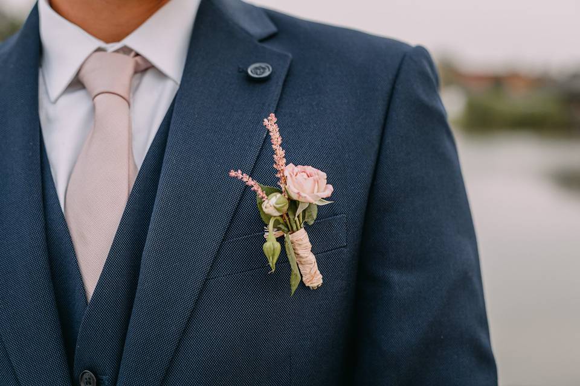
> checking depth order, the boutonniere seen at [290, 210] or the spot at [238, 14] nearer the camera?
the boutonniere seen at [290, 210]
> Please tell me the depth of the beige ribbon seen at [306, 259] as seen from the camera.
approximately 60.9 cm
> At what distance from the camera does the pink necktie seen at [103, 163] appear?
approximately 64.9 cm
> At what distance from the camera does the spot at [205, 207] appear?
approximately 62.1 cm
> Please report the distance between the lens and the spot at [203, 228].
approximately 61.7 cm
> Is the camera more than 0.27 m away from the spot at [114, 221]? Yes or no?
yes
